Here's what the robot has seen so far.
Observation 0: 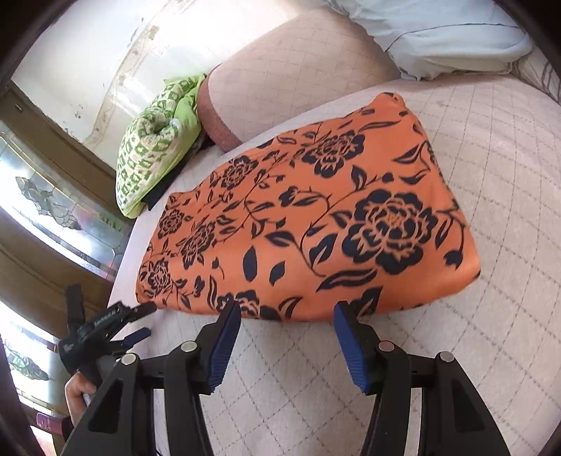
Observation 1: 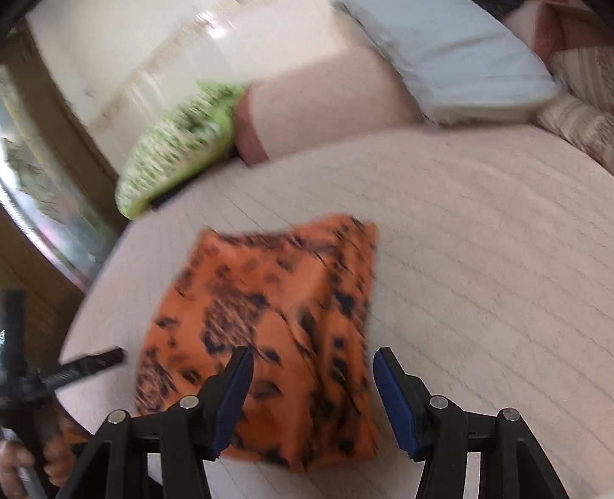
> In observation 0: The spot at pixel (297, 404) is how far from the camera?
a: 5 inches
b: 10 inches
a: 5 inches
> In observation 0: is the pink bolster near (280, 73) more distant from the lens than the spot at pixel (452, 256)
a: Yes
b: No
a: Yes
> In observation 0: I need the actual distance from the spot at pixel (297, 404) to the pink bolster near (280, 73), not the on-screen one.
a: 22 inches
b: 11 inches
a: 22 inches
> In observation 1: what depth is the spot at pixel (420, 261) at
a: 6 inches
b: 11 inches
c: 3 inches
b: 11 inches
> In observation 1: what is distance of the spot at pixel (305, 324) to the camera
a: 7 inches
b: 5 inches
a: 7 inches
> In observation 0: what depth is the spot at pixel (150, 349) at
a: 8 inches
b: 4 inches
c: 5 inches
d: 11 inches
d: 11 inches
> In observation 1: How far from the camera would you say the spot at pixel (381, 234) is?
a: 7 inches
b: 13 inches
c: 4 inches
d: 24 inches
b: 13 inches
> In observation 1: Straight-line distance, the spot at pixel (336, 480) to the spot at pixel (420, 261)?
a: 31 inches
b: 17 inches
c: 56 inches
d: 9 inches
d: 9 inches
